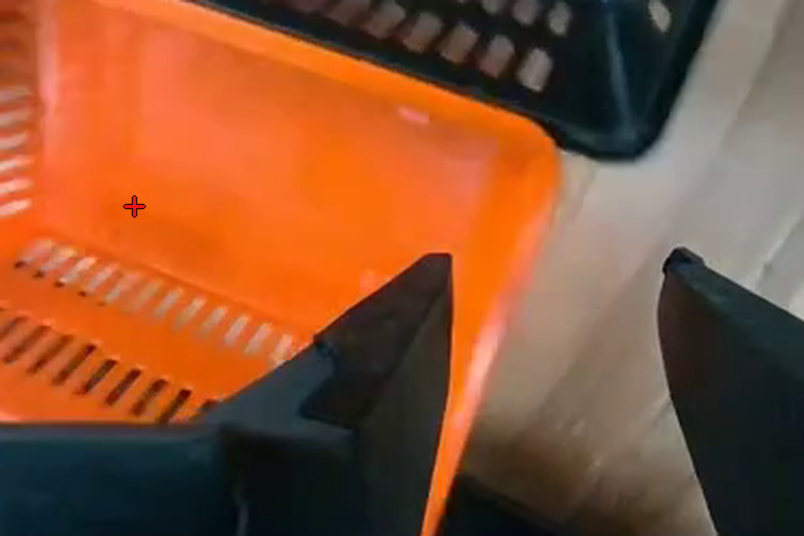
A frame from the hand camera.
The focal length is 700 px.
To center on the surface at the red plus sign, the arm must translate left.
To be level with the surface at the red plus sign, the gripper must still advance 8.0 cm.
